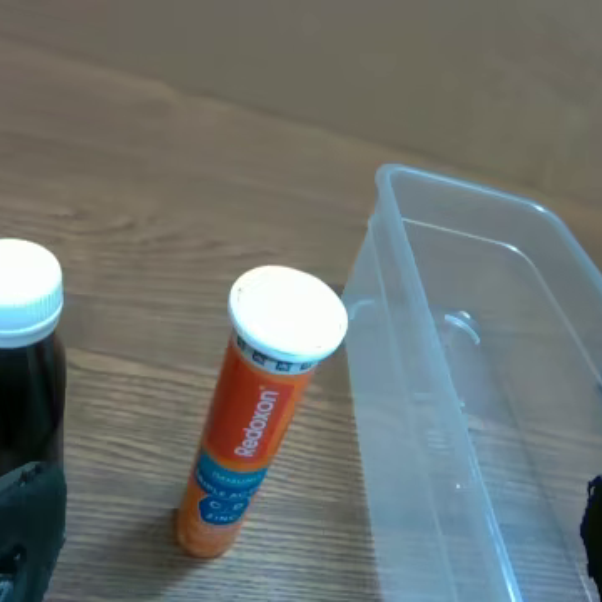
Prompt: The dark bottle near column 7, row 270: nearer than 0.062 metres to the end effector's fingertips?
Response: no

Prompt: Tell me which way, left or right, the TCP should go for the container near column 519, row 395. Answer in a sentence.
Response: To center on the container near column 519, row 395, the arm must translate right.

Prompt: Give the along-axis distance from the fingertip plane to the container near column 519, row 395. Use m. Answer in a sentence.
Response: The fingertips would draw level with the container near column 519, row 395 after a forward move of 0.231 metres.

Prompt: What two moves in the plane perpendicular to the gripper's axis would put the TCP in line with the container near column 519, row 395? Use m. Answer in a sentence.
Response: To center the container near column 519, row 395 on the tool axis, the gripper moves 0.133 metres right and 0.146 metres down.

